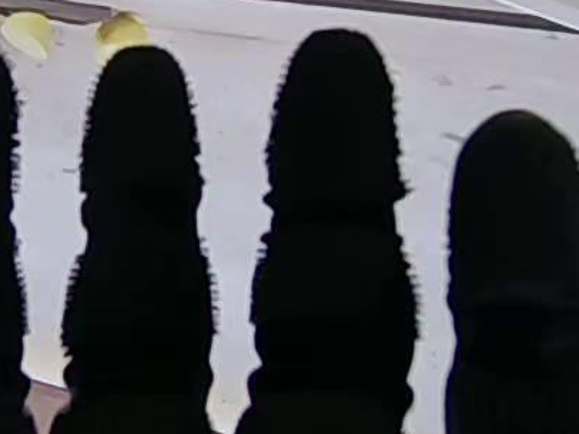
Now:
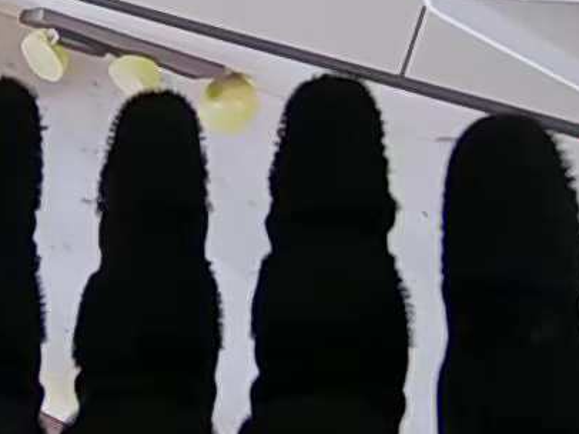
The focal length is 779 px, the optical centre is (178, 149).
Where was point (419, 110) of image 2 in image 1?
[296, 19]
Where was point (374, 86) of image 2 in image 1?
[250, 3]
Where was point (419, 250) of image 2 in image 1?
hidden
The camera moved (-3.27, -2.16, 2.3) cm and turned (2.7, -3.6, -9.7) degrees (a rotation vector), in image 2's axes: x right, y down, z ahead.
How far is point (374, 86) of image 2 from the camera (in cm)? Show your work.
In image 1: (250, 3)
Lens distortion: small
Corrected for the turn = (250, 3) rotated by (-2.7, 3.6, 9.7) degrees = (319, 58)
Parallax in x = 319 - 374 = -55 px
Pixels from centre = 319 - 178 = 141 px
Depth = (focal length × move right - pixels from centre × move ahead) / parallax = (779 × (-3.27) - 141 × 2.3) / (-55) = (-2547.33 - 324.3) / (-55) = -2871.63 / (-55) = 52.2 cm
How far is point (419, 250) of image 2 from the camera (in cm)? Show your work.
In image 1: hidden, so can't triangulate
Estimated depth ≈ 52.7 cm
